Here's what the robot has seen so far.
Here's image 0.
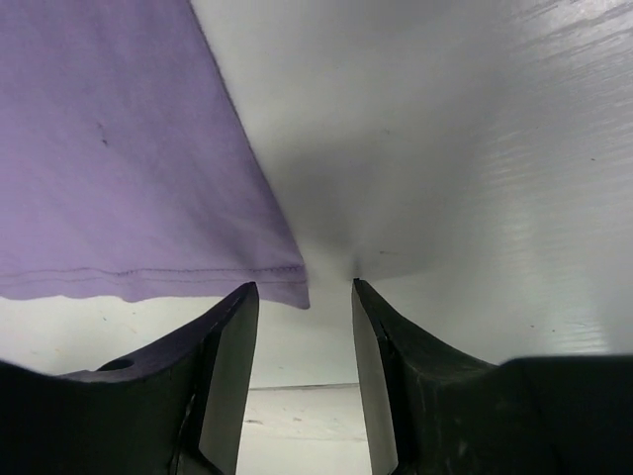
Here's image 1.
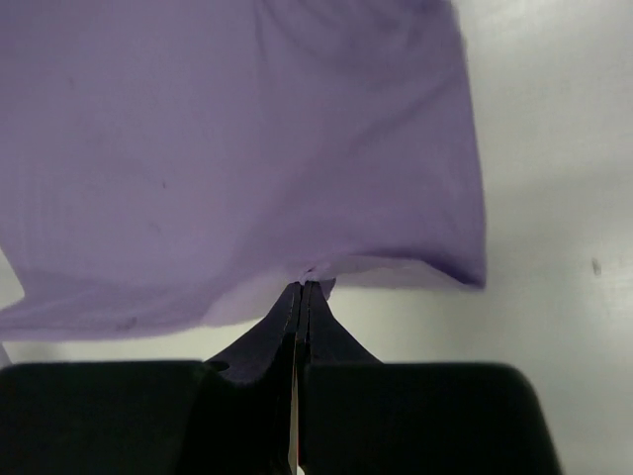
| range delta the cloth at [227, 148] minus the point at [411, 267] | 1.6 in. |
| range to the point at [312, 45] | 9.8 in. |
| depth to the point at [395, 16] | 8.7 in. |
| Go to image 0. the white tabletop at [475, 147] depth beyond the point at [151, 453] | 1.5 in. |
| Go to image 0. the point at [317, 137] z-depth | 4.3 in. |
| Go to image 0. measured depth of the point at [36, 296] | 8.3 in. |
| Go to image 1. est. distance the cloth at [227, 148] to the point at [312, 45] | 4.0 in. |
